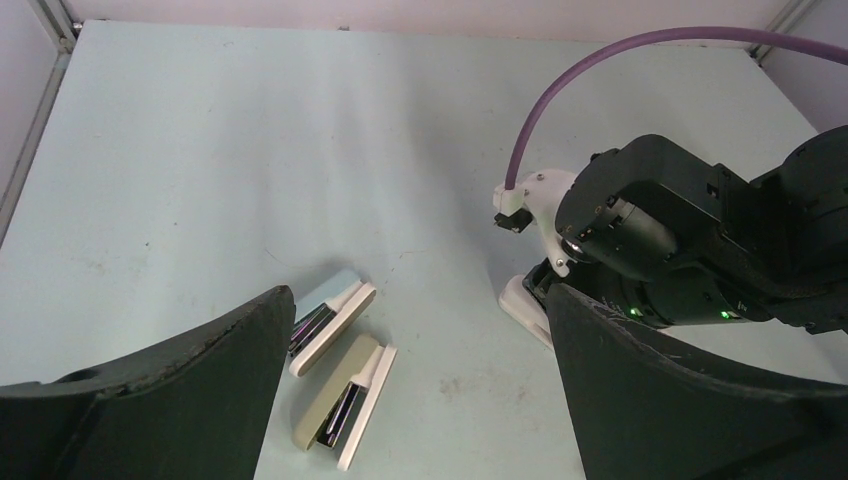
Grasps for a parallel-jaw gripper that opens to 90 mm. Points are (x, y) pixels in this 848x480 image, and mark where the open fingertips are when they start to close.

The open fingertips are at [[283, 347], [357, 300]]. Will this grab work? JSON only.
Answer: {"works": false, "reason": "finger_hits_object"}

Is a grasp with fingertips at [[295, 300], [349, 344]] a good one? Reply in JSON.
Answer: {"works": true}

